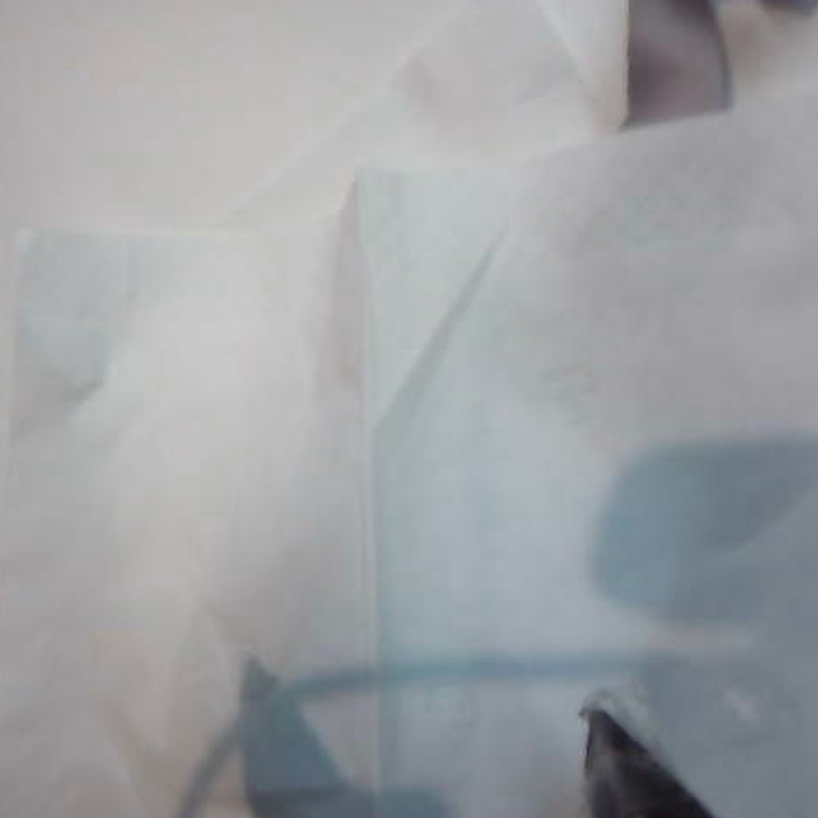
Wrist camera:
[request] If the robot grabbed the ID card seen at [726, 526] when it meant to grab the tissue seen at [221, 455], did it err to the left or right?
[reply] Right.
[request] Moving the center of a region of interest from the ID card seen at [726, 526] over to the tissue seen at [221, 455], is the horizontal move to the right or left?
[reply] Left.
